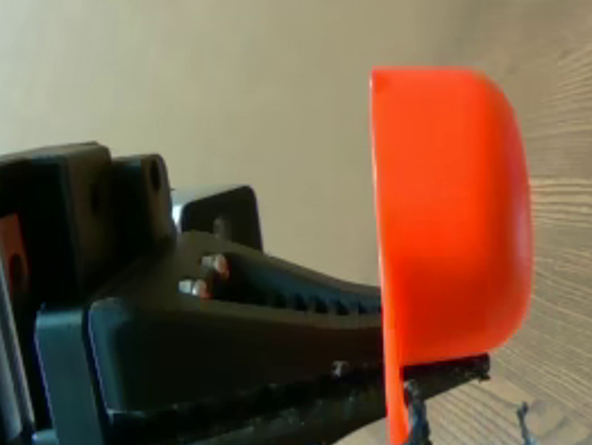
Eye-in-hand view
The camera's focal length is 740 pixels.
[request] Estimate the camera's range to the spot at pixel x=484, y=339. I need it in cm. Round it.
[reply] roughly 13 cm
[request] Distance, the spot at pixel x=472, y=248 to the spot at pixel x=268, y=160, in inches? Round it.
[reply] roughly 31 in
